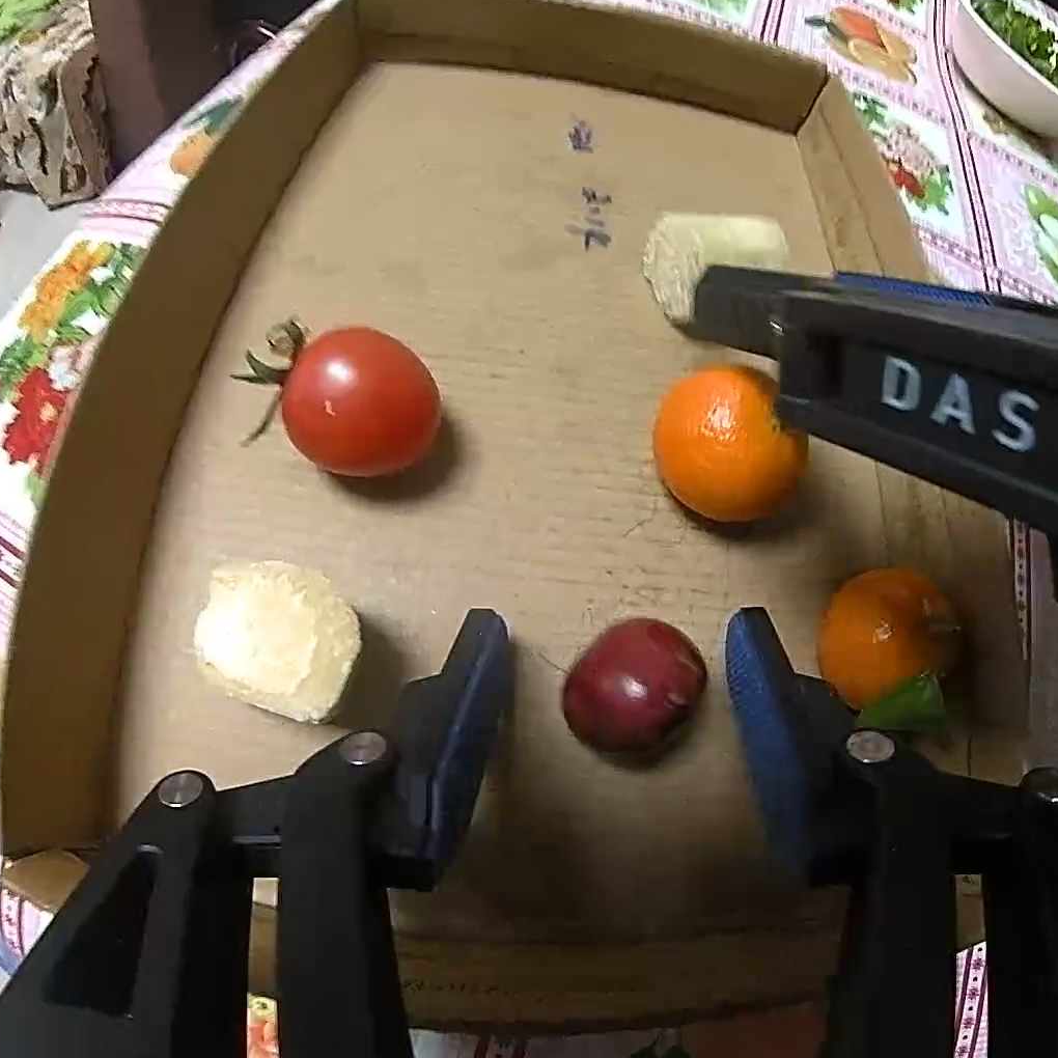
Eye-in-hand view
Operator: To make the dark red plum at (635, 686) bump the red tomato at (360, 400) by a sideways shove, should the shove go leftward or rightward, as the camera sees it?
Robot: leftward
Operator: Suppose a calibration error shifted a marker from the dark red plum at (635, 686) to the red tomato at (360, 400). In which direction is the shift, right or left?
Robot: left
